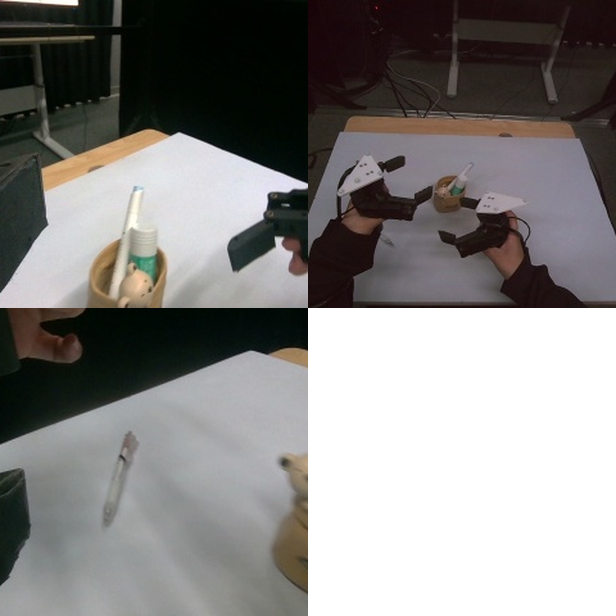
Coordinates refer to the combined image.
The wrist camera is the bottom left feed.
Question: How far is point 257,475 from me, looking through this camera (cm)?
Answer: 29.9 centimetres

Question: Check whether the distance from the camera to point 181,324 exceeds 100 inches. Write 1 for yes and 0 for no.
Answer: 0

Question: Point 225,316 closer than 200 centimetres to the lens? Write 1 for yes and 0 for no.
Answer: 1

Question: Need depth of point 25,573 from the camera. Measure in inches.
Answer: 9.7 inches

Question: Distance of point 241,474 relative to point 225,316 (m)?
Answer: 1.142 metres

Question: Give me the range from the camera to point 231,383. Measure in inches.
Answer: 18.2 inches

